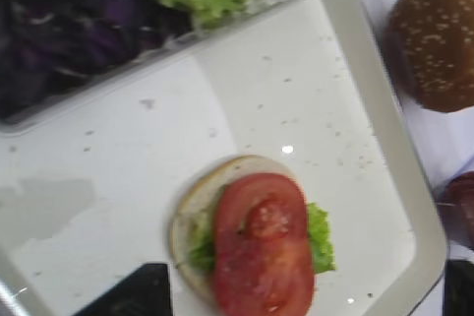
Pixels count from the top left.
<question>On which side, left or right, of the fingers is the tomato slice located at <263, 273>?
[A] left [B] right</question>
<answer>[A] left</answer>
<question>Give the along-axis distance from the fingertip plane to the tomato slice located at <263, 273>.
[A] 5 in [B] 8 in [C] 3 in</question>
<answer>[A] 5 in</answer>
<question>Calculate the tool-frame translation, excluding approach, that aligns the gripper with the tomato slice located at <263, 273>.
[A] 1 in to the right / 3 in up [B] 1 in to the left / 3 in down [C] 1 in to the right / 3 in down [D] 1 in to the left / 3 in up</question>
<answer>[B] 1 in to the left / 3 in down</answer>
